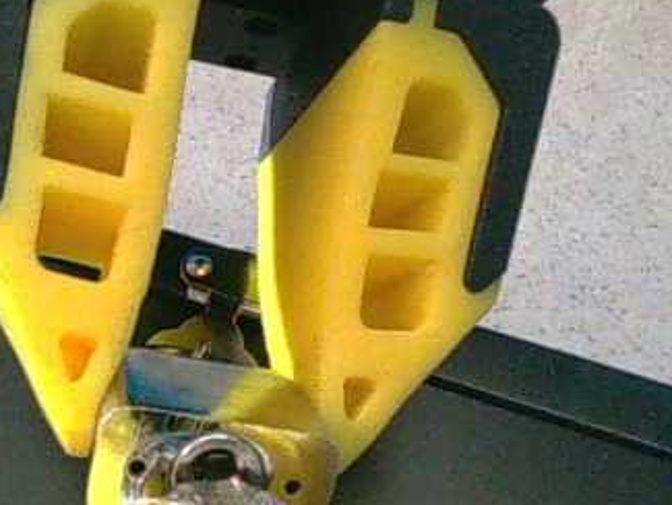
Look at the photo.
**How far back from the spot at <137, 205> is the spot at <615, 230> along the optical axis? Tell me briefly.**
By about 15.4 inches.

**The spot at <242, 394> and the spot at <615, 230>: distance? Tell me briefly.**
It comes to 16.5 inches.

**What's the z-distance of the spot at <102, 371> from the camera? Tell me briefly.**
Roughly 4.0 inches.

